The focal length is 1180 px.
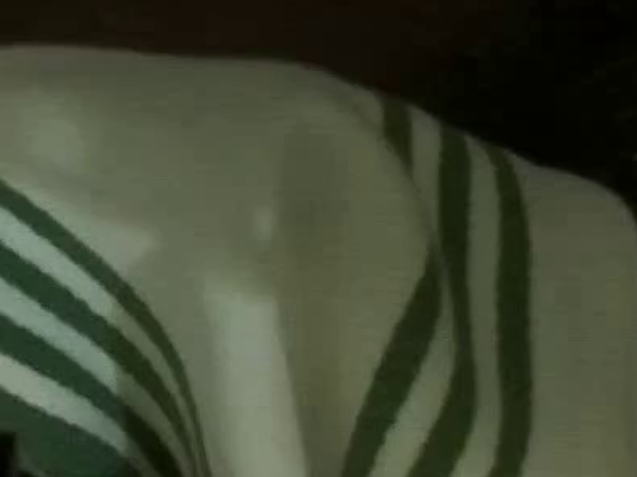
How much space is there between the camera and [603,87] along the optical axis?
0.996 feet

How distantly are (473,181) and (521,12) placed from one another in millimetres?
132

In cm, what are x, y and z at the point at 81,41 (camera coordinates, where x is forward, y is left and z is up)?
(36.4, 7.4, 6.1)

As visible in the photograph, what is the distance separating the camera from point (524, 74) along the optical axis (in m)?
0.329

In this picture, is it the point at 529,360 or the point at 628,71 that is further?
the point at 628,71

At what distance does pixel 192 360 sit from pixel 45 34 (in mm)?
202

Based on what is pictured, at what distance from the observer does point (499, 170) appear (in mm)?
230

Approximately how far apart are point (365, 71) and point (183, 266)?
0.168 metres

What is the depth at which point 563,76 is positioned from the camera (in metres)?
0.317

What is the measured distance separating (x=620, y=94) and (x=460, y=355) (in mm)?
116

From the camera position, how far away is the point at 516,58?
0.336 m

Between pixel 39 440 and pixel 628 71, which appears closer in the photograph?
pixel 39 440

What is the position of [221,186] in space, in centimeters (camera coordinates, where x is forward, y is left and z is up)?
(19.8, 1.6, 0.9)

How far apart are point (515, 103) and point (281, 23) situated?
0.075 meters

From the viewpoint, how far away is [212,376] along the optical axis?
19.2 cm

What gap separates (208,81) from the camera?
0.685 feet

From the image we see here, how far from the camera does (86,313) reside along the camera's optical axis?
19.9cm

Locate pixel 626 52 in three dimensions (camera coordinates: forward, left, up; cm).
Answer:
(30.9, -7.3, 4.5)

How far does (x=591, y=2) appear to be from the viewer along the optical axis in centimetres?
33.3
